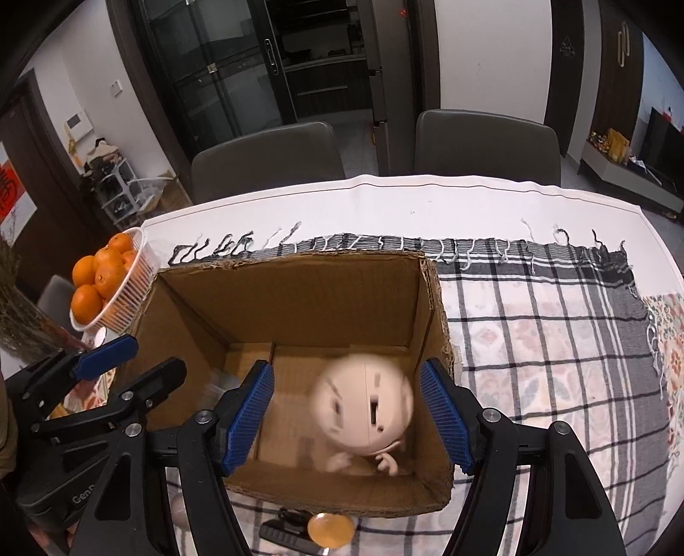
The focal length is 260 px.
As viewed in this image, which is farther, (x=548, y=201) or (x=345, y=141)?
(x=345, y=141)

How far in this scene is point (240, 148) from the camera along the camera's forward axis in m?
0.477

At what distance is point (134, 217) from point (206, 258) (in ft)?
4.866

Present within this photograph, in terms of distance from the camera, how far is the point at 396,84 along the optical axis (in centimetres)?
103.5

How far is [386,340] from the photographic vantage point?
0.257m

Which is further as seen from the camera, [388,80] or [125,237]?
[388,80]

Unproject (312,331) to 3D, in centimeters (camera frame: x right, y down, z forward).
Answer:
(-3.3, 3.6, 25.3)

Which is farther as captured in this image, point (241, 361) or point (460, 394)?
point (241, 361)

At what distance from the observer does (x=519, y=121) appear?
1.297ft

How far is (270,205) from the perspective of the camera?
0.475m

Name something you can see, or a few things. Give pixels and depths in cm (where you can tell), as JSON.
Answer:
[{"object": "counter", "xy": [384, 201], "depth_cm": 42.7}, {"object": "amber disc", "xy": [331, 530]}]

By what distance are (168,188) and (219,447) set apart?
1.755 m

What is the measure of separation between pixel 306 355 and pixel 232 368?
0.309 ft

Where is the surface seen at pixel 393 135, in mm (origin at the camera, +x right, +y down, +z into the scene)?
(273, -918, 1304)

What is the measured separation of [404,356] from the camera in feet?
0.859

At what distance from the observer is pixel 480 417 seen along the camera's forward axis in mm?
69

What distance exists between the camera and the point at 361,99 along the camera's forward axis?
94.35 inches

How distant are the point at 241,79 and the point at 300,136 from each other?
3.341 feet
